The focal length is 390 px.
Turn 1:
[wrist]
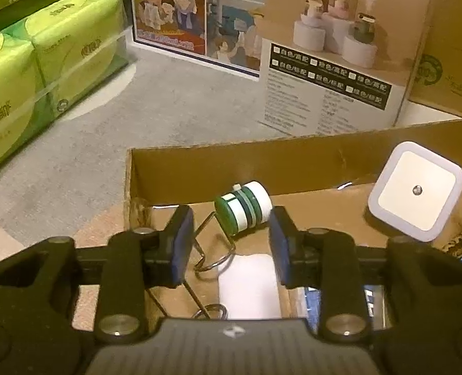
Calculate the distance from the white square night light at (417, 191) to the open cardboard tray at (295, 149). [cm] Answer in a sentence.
Taking depth into account, the white square night light at (417, 191) and the open cardboard tray at (295, 149) are 9.9cm apart.
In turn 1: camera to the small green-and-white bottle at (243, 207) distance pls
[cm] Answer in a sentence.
The small green-and-white bottle at (243, 207) sits 27.0cm from the camera.
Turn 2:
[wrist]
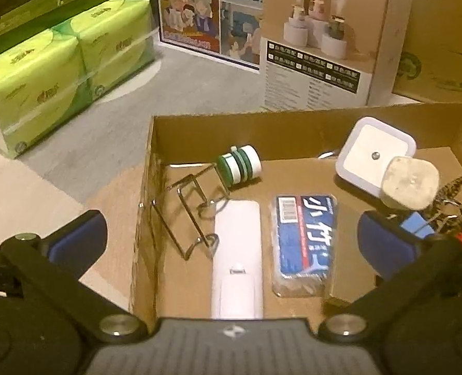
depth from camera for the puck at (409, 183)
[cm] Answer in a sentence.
In camera coordinates, the puck at (409, 183) has a depth of 30.3cm.
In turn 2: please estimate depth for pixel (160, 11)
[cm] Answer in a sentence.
Pixel (160, 11) is at a depth of 53.6cm.
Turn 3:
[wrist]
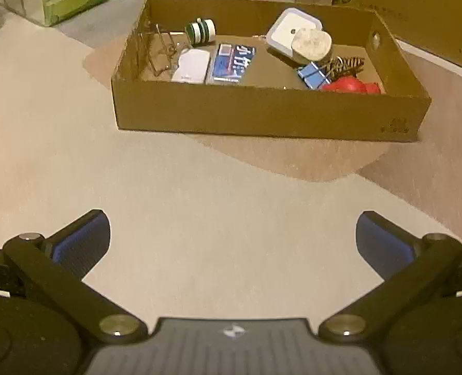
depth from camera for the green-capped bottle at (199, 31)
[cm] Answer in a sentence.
The camera sees the green-capped bottle at (199, 31) at a depth of 48.9cm.
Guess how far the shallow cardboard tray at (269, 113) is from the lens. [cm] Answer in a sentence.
Seen from the camera, the shallow cardboard tray at (269, 113) lies at a depth of 37.6cm.
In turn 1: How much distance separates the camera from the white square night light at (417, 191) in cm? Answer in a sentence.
The depth of the white square night light at (417, 191) is 26.8cm.
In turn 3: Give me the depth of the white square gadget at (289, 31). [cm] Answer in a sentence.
The depth of the white square gadget at (289, 31) is 48.4cm.
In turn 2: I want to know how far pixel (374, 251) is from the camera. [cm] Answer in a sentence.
From where the picture was taken, pixel (374, 251) is about 11.8cm away.
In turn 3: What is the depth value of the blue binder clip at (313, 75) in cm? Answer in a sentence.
The image puts the blue binder clip at (313, 75) at a depth of 44.0cm.
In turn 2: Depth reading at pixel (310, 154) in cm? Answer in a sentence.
The estimated depth of pixel (310, 154) from the camera is 38.7cm.
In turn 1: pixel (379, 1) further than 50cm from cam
no
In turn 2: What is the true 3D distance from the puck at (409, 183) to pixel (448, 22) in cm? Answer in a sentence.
The 3D distance between the puck at (409, 183) and pixel (448, 22) comes to 23.1cm.
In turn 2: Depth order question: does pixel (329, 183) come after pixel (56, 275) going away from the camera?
yes
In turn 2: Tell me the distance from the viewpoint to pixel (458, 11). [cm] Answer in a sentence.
The range from the camera to pixel (458, 11) is 36.1cm.
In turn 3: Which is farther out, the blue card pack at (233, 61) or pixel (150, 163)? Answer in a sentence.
Comparing pixel (150, 163) and the blue card pack at (233, 61), the more distant object is the blue card pack at (233, 61).
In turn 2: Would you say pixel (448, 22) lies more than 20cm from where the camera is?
yes
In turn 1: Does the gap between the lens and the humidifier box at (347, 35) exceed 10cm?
yes
